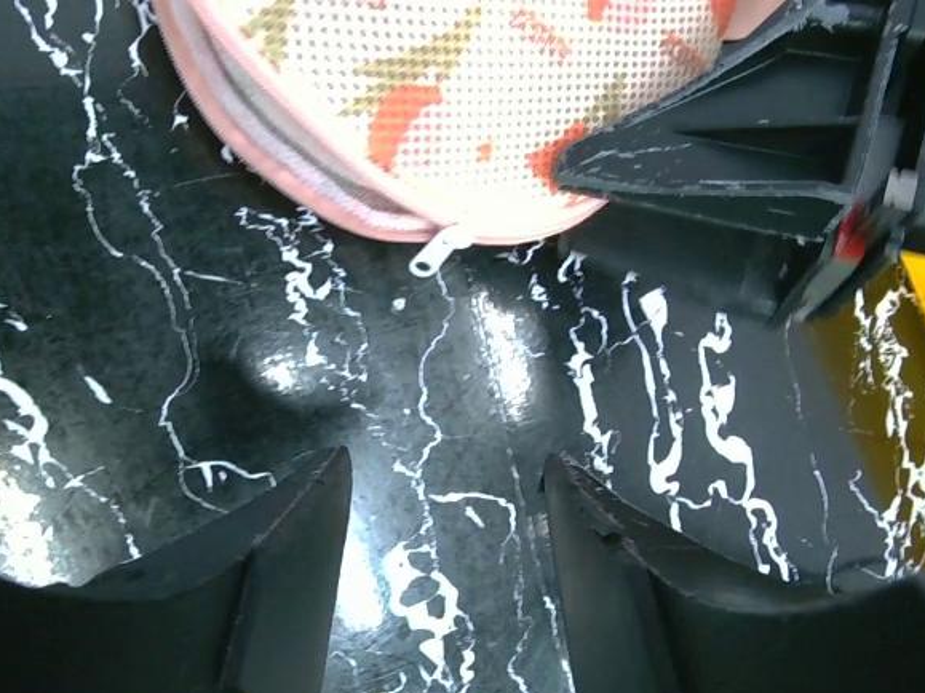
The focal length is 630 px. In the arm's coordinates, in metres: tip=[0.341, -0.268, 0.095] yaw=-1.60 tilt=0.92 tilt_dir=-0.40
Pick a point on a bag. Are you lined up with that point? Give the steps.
Bag: pixel (424, 112)
Spot straight below the gripper: (351, 435)
Offset right in the image: about 0.003 m
Offset up in the image: about 0.095 m
Image right, in the arm's axes = (cos(yaw), sin(yaw)) = (cos(-1.60), sin(-1.60)) = (-0.029, -1.000)
Image up, in the arm's axes = (-sin(yaw), cos(yaw)) = (1.000, -0.029)
Move = offset right * image right + offset up * image up = 0.003 * (-0.029, -1.000) + 0.095 * (1.000, -0.029) = (0.095, -0.006) m
Goal = tip + move = (0.341, -0.268) + (0.095, -0.006) = (0.436, -0.274) m
Distance to move = sqrt(0.095^2 + (-0.006)^2) = 0.095 m
Lined up (within 0.02 m)? 0.095 >= 0.02, so no
